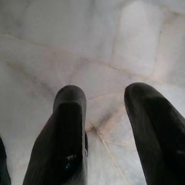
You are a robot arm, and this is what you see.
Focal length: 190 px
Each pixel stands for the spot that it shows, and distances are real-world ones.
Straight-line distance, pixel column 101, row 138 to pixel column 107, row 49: 29.8 centimetres.
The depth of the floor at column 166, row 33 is 66.8 centimetres.
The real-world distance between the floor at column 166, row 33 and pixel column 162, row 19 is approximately 5.4 centimetres.
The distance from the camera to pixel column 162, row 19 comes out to 67.2 centimetres.
